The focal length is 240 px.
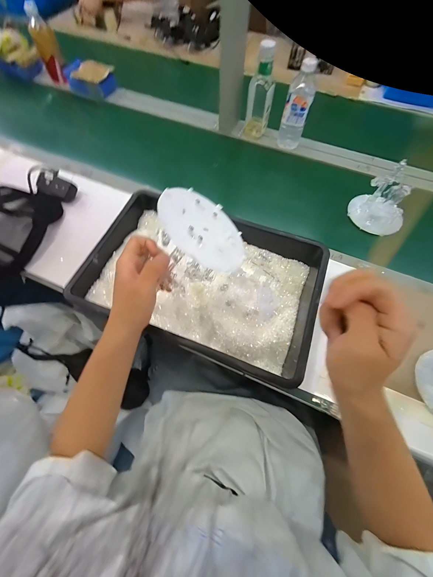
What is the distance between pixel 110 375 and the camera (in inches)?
12.99

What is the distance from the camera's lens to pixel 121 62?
901mm

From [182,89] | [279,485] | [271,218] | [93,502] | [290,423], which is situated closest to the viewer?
[93,502]

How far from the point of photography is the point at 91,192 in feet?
2.00

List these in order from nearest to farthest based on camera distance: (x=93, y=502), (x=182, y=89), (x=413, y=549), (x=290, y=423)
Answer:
(x=413, y=549), (x=93, y=502), (x=290, y=423), (x=182, y=89)

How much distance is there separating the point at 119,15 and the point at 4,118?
68.5 cm

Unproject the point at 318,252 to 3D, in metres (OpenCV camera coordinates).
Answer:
(0.193, -0.069, 0.448)

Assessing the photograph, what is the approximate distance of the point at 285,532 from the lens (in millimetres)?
262

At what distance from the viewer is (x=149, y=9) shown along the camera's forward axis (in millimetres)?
1044

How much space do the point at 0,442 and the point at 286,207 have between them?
47.31 inches

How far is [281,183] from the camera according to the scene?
850mm

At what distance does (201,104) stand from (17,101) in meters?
0.74

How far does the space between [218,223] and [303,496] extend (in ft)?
1.58

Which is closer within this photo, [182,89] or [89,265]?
[89,265]

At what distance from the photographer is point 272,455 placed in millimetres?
427

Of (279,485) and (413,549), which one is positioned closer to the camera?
(413,549)

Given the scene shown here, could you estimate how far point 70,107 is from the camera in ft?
3.04

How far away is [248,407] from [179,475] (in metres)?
0.17

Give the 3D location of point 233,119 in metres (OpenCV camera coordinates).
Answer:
(0.053, -0.524, 0.731)

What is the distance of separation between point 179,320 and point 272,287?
0.652 ft

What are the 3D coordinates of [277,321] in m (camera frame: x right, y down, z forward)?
(0.117, 0.063, 0.451)

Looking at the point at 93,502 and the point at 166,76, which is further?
the point at 166,76

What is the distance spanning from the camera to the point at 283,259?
0.50m
